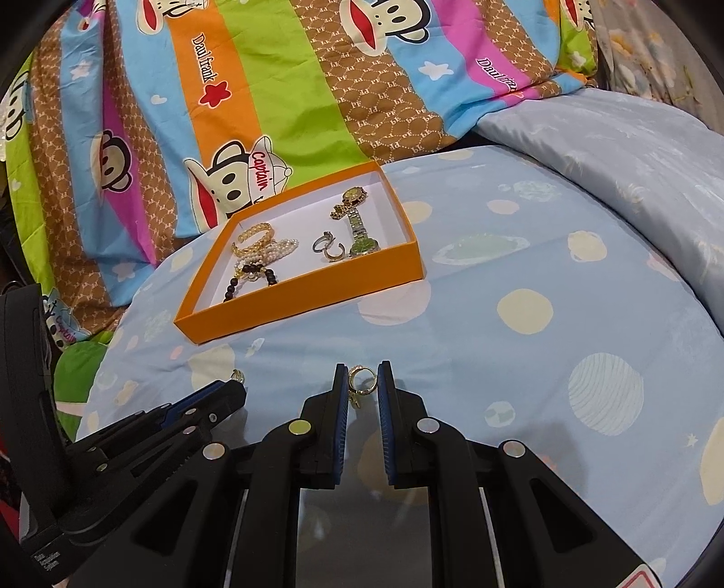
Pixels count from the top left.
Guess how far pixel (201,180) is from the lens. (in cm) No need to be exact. Approximately 43 cm.
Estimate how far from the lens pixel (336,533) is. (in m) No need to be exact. Approximately 0.10 m.
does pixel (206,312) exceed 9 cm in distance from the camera Yes.
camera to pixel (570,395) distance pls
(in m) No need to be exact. Approximately 0.11 m.
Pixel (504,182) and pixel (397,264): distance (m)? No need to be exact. Approximately 0.18 m.
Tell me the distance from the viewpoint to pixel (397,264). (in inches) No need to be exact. Approximately 7 in.
